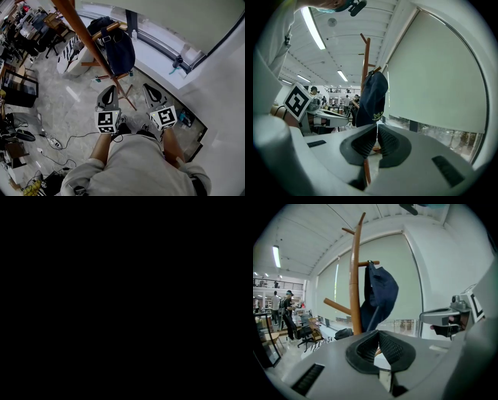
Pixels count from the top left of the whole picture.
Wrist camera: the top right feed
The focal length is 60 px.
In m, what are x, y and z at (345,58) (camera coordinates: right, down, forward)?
(-1.216, -1.448, 1.867)

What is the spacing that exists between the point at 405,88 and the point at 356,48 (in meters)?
1.841

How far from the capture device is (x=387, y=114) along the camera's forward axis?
177.6cm

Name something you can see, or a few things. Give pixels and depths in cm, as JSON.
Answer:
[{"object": "bag", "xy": [372, 99], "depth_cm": 19.2}]

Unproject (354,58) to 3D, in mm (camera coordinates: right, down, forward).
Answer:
(-848, -1437, 1883)

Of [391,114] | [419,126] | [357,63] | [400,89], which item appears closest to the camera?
[419,126]

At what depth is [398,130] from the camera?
76 mm

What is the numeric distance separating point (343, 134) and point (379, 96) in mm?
158

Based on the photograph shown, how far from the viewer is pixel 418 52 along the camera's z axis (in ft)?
1.920

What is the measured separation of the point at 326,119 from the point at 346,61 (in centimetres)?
264.2

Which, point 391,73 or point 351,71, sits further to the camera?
point 351,71

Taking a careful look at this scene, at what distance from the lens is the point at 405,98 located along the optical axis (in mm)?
955

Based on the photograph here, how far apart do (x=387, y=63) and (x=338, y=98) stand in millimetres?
3740

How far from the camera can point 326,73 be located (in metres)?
2.581

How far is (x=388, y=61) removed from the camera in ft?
5.390

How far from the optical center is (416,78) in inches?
27.63

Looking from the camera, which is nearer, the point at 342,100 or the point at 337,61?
the point at 337,61

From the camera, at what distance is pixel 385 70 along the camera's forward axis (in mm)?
2013
